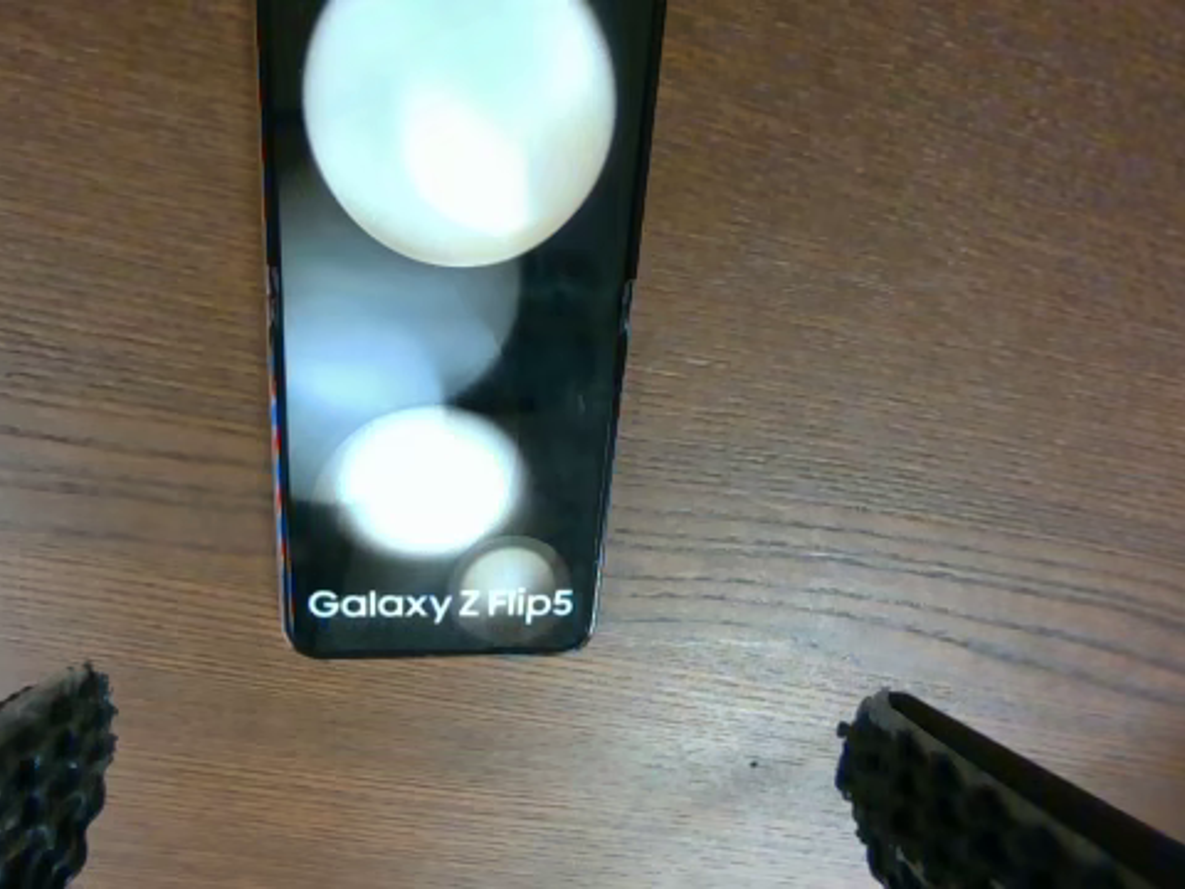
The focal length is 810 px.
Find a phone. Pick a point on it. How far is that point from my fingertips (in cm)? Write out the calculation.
Where the fingertips would meet: at (487, 729), depth ≈ 9.5 cm
Phone: at (457, 112), depth ≈ 14.4 cm
Ahead = object depth - fingertip depth = 14.4 - 9.5 = 4.9 cm
Right of the fingertips ≈ -0.6 cm
Down from the fingertips ≈ -9.4 cm
Straight-line distance = sqrt(ahead^2 + right^2 + down^2) = sqrt(4.9^2 + (-0.6)^2 + (-9.4)^2) = 10.6 cm
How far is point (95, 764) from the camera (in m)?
0.091
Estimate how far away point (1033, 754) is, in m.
0.223
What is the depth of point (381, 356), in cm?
15.9
